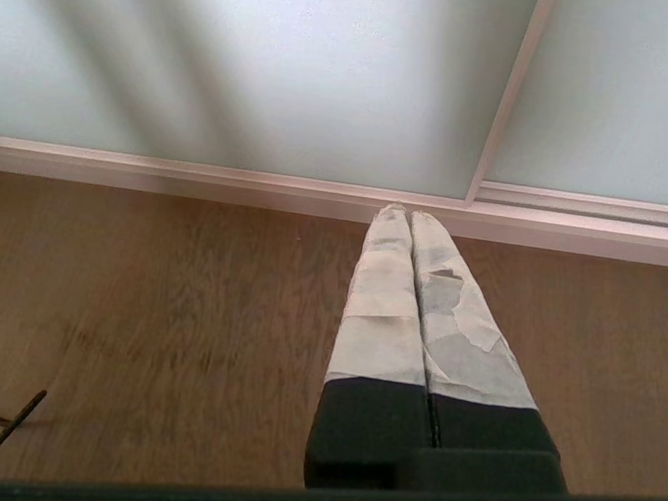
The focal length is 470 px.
(1) If you stretched a string from the wood floor @ (148, 312) straight to the bottom track @ (623, 232), how long would it be (centimetres)?
Solution: around 77.8 cm
(2) Can you tell how much farther the camera is from the wood floor @ (148, 312) than from the point at (388, 17) (centimetres)?
Solution: around 29.1 cm
(3) What's the distance from my viewpoint to the point at (301, 88) (centimetres)?
Solution: around 59.4 cm
